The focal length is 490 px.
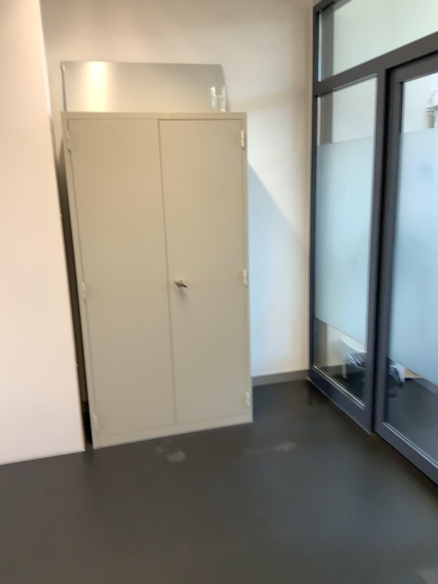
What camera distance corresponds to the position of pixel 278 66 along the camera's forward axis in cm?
327

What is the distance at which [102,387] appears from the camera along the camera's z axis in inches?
112

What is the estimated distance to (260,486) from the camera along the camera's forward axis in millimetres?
2480

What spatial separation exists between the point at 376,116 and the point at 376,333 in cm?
120

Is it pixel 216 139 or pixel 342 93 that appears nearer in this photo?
pixel 216 139

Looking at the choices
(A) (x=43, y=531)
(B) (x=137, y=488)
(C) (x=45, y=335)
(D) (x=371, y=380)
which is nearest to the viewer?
(A) (x=43, y=531)

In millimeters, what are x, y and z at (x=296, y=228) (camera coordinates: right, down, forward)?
(568, -416, 3523)

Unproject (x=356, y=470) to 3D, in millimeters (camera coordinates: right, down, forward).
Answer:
(735, 983, 2596)

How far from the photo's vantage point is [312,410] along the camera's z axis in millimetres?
3303

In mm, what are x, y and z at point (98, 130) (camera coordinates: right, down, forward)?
(-628, -814, 2549)

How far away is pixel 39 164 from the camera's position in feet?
8.32

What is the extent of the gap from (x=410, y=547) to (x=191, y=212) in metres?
1.94

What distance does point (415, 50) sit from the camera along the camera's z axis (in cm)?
231

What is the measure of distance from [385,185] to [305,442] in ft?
5.08

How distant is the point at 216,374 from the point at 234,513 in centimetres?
91

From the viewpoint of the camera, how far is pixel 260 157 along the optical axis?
132 inches

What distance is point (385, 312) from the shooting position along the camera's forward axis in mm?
2836

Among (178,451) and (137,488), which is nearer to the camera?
(137,488)

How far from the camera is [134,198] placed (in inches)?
105

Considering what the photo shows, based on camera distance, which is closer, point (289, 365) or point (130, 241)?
point (130, 241)

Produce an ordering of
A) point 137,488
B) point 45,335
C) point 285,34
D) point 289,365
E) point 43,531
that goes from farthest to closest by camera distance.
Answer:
point 289,365, point 285,34, point 45,335, point 137,488, point 43,531

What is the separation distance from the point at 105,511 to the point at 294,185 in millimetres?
2374

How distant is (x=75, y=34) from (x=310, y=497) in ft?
9.55
